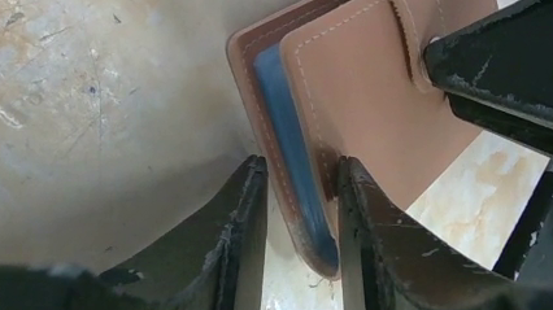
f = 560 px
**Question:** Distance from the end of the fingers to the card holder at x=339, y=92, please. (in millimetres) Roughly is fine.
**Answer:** ~23 mm

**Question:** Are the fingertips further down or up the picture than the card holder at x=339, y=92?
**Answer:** down

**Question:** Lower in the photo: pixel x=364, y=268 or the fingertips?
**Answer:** pixel x=364, y=268

